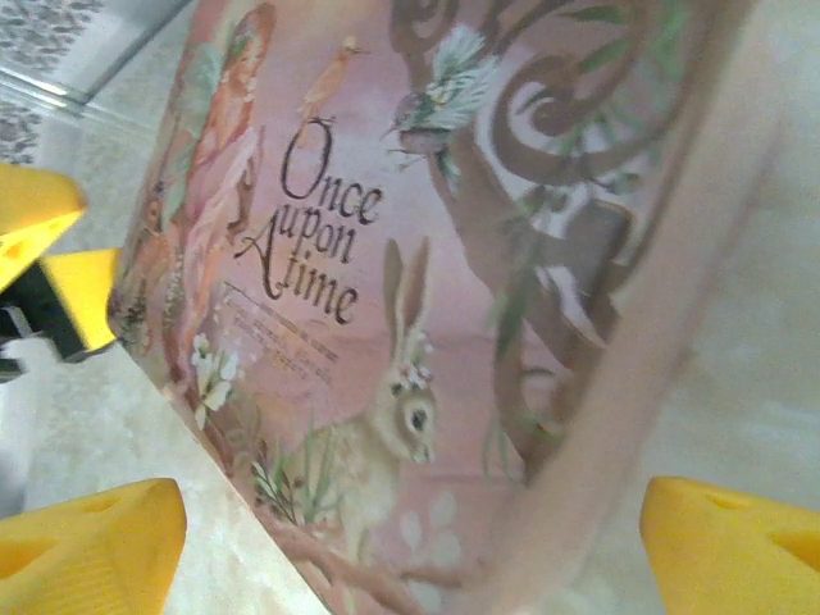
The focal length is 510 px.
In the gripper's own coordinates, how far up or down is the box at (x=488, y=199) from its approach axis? Up 46 mm.
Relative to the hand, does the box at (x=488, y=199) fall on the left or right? Right.
